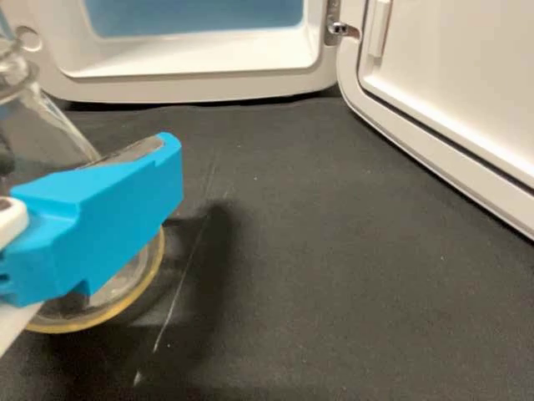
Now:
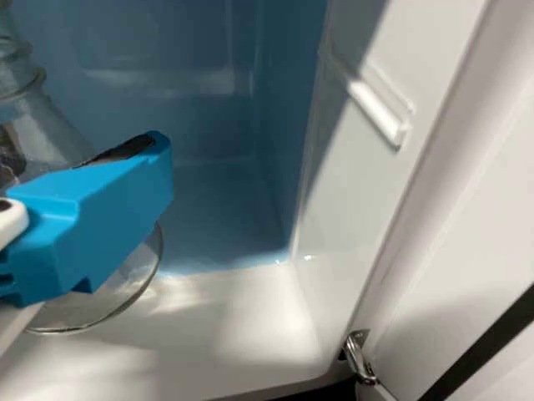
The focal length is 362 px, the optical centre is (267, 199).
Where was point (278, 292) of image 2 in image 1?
[282, 46]
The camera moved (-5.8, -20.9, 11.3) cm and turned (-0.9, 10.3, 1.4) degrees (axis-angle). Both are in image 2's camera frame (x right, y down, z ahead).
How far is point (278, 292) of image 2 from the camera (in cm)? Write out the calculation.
In image 1: (282, 46)
Lens distortion: small
With the camera's turn undone = (282, 46) rotated by (0.9, -10.3, -1.4) degrees = (213, 38)
Shift in y = 38 - 292 = -254 px
Pixels from centre = 38 - 199 = -161 px
Depth = (focal length * move down - pixels from centre * move ahead) / shift = (362 * (-20.9) - (-161) * 11.3) / (-254) = (-7565.8 - (-1819.3)) / (-254) = -5746.5 / (-254) = 22.6 cm
